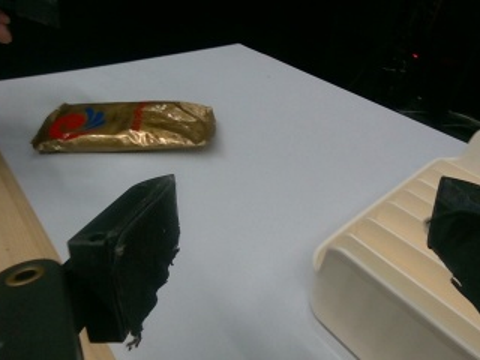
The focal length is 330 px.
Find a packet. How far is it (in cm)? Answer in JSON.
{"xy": [146, 125], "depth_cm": 37.6}
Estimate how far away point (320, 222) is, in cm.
31.5
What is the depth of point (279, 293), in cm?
25.0
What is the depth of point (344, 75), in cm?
166.3
